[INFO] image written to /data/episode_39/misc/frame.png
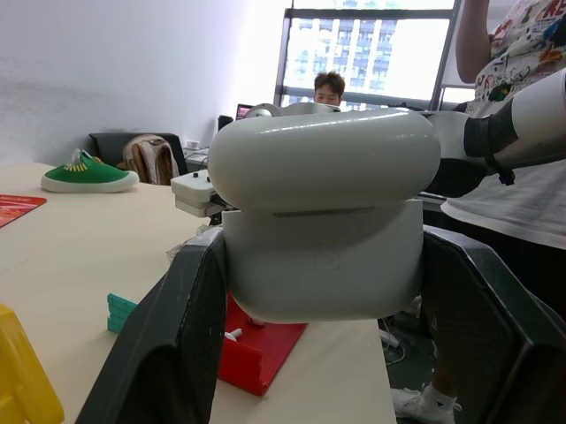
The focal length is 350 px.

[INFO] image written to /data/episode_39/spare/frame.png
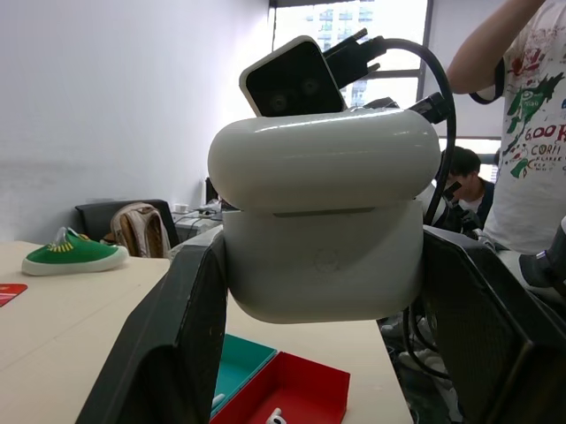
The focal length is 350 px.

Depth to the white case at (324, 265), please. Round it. 9 cm or so.
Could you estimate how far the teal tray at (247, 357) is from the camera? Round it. It's 37 cm away.
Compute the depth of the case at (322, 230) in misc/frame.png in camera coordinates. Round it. It's about 9 cm away.
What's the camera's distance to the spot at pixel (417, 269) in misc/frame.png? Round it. Estimated at 9 cm.
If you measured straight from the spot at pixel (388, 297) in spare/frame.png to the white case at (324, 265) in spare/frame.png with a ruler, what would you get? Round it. Roughly 2 cm in a straight line.
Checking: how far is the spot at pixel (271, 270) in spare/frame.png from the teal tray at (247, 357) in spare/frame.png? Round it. The distance is about 31 cm.
